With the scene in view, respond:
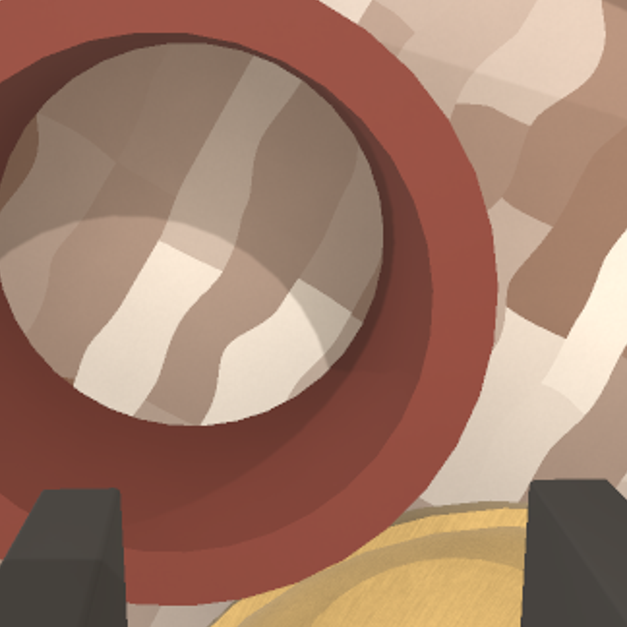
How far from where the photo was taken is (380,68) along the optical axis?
116 mm

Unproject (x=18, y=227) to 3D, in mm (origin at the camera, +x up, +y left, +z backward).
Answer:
(17, 57, -166)

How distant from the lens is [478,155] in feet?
0.55

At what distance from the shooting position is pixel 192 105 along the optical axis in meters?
0.16

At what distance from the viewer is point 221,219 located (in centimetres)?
16.8

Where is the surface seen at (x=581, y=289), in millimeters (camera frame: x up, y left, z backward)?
(5, -52, -177)

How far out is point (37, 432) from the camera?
15.1cm

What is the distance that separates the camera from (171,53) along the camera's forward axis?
0.523ft

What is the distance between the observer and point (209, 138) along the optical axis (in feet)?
0.54

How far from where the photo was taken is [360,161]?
16.7 centimetres

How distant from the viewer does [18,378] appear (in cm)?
15.9

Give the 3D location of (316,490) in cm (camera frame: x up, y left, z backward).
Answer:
(-2.7, 0.0, -13.8)
